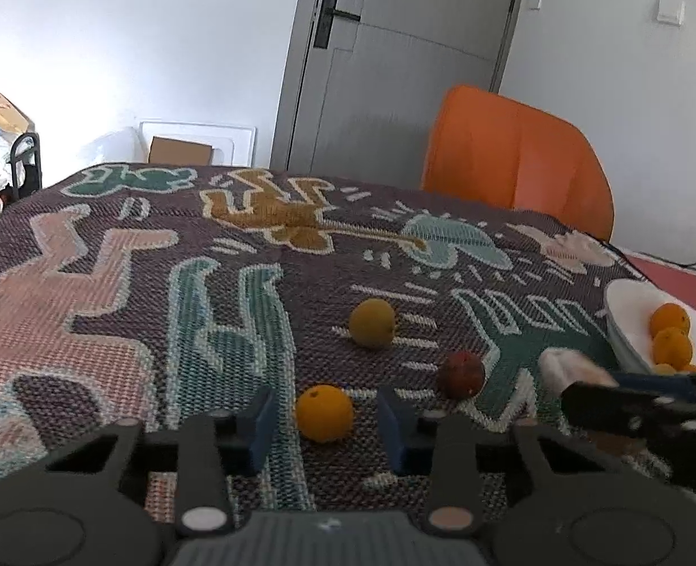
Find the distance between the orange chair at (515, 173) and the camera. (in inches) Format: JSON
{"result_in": 31}
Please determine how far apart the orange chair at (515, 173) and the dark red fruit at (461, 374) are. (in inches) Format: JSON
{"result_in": 28}
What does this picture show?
A black gripper reaches over a table with a patterned cloth and a few round fruits, with a chair and a door in the background.
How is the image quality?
Slightly soft and grainy.
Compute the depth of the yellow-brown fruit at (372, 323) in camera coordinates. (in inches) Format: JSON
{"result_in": 9}
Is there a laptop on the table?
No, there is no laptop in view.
